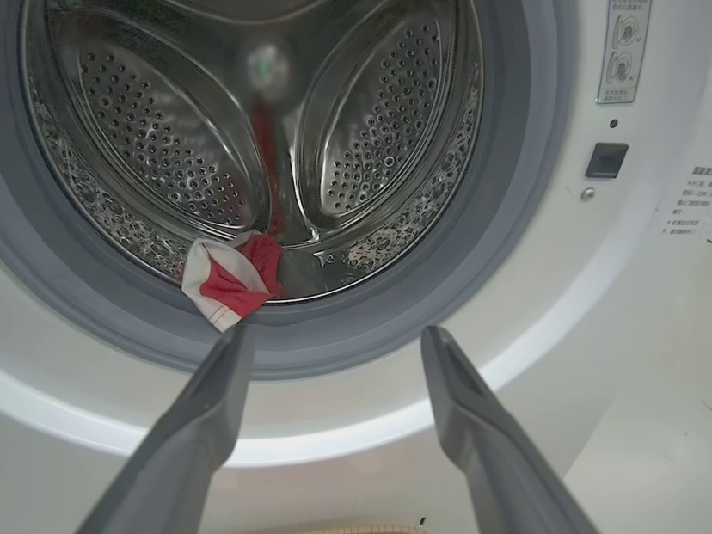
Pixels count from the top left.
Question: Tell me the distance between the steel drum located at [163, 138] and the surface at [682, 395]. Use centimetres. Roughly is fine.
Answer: 96

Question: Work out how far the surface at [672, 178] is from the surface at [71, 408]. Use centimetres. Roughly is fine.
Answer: 41

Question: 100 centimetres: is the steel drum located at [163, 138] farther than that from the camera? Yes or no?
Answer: no

